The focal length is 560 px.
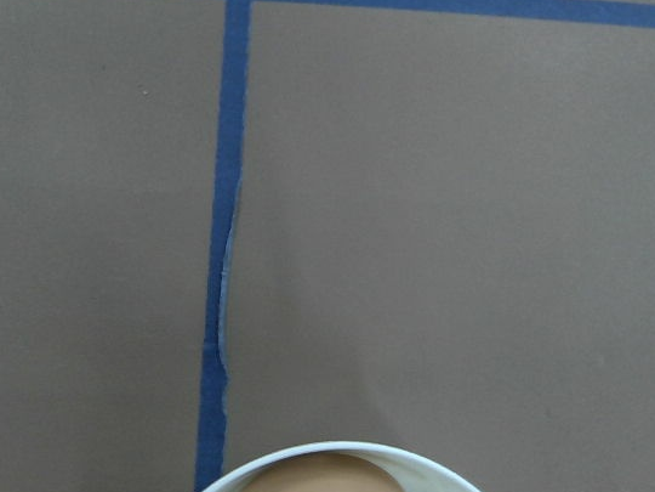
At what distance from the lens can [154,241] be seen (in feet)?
0.676

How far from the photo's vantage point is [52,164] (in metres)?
0.208

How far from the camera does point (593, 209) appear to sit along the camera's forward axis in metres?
0.217

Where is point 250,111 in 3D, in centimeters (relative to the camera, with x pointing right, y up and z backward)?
(-2.9, 5.1, -21.5)

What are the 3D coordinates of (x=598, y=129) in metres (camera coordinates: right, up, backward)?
(0.105, 0.045, -0.222)

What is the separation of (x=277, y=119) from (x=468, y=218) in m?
0.081

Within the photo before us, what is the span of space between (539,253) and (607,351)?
4.4cm

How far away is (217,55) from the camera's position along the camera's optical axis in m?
0.217

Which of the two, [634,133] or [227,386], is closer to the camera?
[227,386]

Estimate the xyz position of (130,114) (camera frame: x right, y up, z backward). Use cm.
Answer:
(-7.4, 4.9, -21.2)

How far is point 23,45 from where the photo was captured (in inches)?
8.37

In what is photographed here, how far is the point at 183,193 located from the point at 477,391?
0.130 m

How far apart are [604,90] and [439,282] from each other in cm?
10.1

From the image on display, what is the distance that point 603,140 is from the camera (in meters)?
0.221

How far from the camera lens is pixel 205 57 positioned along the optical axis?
0.216 metres

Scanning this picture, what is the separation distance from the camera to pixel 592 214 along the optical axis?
21.7cm

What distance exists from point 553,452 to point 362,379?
0.075 metres

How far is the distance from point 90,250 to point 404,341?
119 millimetres

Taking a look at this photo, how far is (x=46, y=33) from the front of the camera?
0.214 meters
